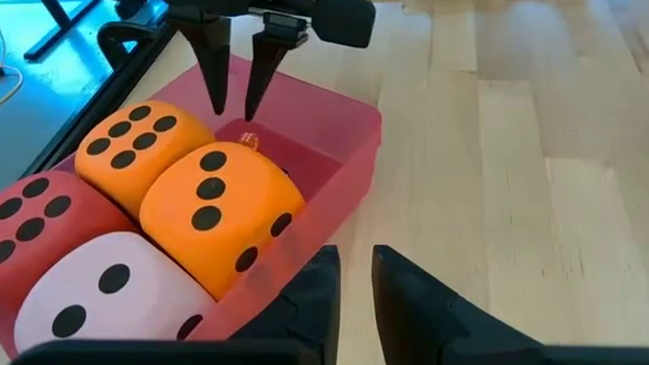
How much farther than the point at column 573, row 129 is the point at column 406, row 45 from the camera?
0.108 m
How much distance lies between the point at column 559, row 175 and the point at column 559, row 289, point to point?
0.098 m
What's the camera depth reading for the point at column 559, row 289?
0.250 m
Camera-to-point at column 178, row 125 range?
0.275 m
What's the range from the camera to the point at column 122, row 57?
0.503 m
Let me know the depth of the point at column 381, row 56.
0.435 m
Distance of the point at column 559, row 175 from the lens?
0.306 m
